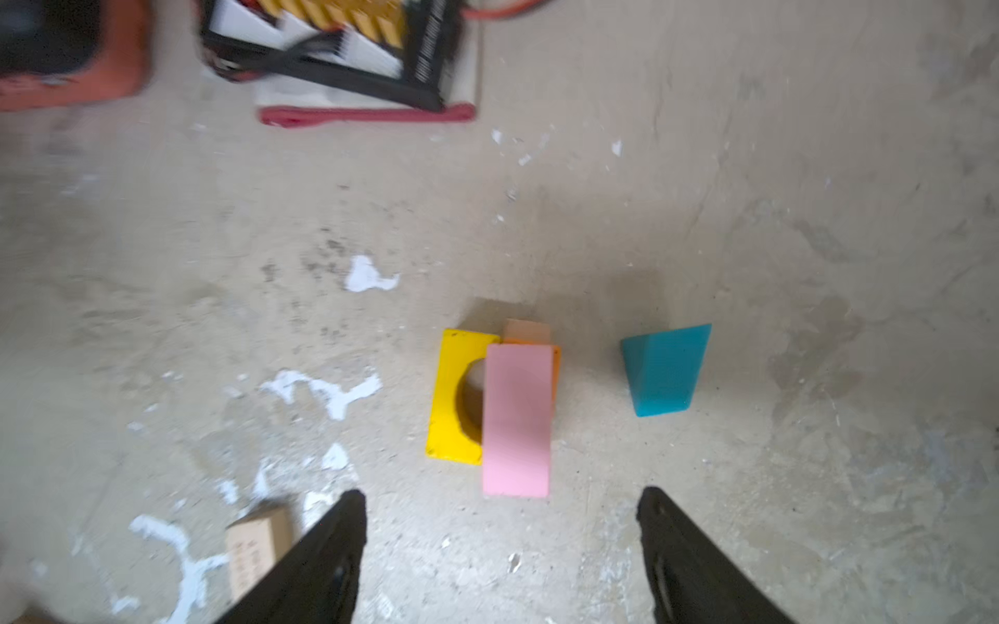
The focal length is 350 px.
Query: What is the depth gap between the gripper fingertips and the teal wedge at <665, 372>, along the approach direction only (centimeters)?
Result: 7.8cm
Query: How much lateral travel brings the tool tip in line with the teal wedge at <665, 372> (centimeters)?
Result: right: 8.3cm
